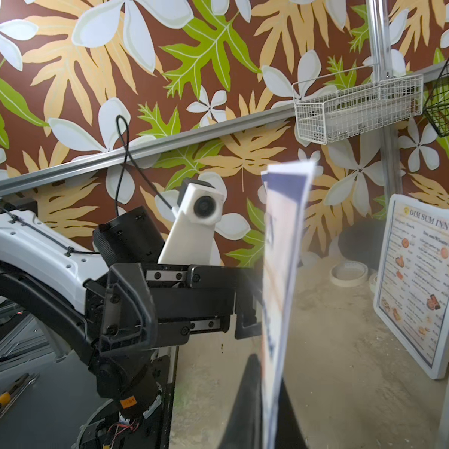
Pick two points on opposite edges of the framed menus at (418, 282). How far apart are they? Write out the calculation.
True span: about 21.6 cm
Edges: (403, 344), (438, 207)
Span in pixels = sqrt((438 - 403)^2 + (344 - 207)^2) = 141 px
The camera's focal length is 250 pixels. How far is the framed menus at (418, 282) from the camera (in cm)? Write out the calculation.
Depth = focal length * true span / span in pixels = 250 * 21.6 / 141 = 38.3 cm
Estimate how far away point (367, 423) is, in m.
0.330
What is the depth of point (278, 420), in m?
0.063
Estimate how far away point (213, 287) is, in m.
0.255
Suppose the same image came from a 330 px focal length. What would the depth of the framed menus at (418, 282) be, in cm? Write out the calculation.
Depth = focal length * true span / span in pixels = 330 * 21.6 / 141 = 50.6 cm
